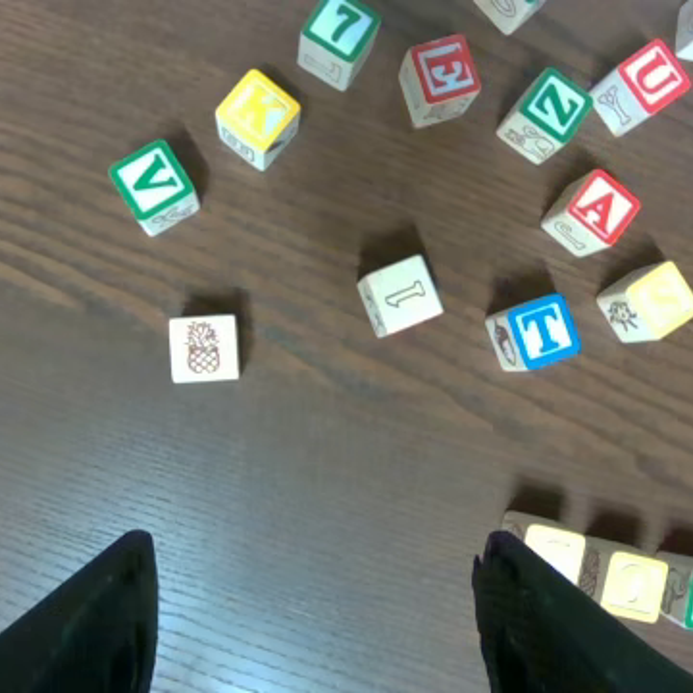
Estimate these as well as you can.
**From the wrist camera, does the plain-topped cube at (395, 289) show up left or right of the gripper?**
I'm going with right.

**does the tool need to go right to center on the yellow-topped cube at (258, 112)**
no

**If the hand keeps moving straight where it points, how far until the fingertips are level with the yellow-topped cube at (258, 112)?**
Around 24.4 cm forward.

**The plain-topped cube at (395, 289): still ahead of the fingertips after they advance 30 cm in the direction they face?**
no

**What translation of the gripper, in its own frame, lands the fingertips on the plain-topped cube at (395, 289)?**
It's 4.0 cm right, 3.4 cm down and 20.8 cm forward in the gripper's frame.

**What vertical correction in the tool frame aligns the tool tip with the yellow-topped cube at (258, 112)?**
Jog 4.2 cm up.

